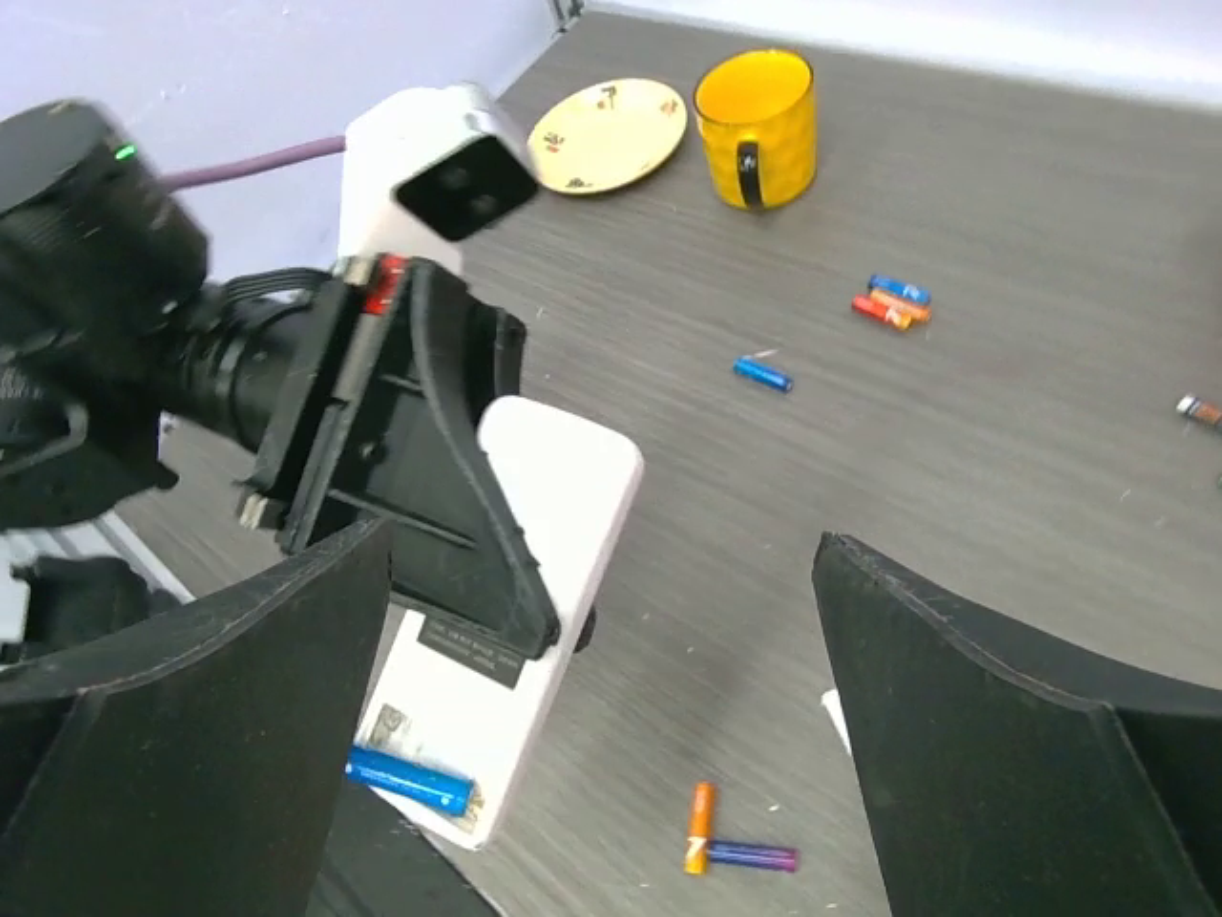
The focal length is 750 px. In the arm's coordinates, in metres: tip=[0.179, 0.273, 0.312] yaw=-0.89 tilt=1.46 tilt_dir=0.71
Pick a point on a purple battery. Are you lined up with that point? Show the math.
Purple battery: pixel (722, 851)
Where the gripper would land if it went straight down: (773, 791)
Gap right in the picture ≈ -0.028 m
Gap up in the picture ≈ -0.028 m
Picture right, in the arm's axes = (cos(yaw), sin(yaw)) = (cos(-0.89), sin(-0.89)) = (0.629, -0.777)
Picture up, in the arm's axes = (-sin(yaw), cos(yaw)) = (0.777, 0.629)
Move = gap right × picture right + gap up × picture up = -0.028 × (0.629, -0.777) + (-0.028) × (0.777, 0.629) = (-0.039, 0.004) m
Goal = tip + move = (0.179, 0.273) + (-0.039, 0.004) = (0.140, 0.277) m
Length of the move = √((-0.039)² + 0.004²) = 0.039 m
Lined up (within 0.02 m)? 0.039 ≥ 0.02, so no
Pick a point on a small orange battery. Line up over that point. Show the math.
Small orange battery: pixel (884, 314)
Where the gripper would land if it went straight down: (773, 791)
Gap right in the picture ≈ 0.110 m
Gap up in the picture ≈ 0.298 m
Picture right, in the arm's axes = (cos(yaw), sin(yaw)) = (cos(-0.89), sin(-0.89)) = (0.629, -0.777)
Picture up, in the arm's axes = (-sin(yaw), cos(yaw)) = (0.777, 0.629)
Move = gap right × picture right + gap up × picture up = 0.110 × (0.629, -0.777) + 0.298 × (0.777, 0.629) = (0.301, 0.102) m
Goal = tip + move = (0.179, 0.273) + (0.301, 0.102) = (0.480, 0.375) m
Length of the move = √(0.301² + 0.102²) = 0.318 m
Lined up before moving (within 0.02 m)? 0.318 ≥ 0.02, so no
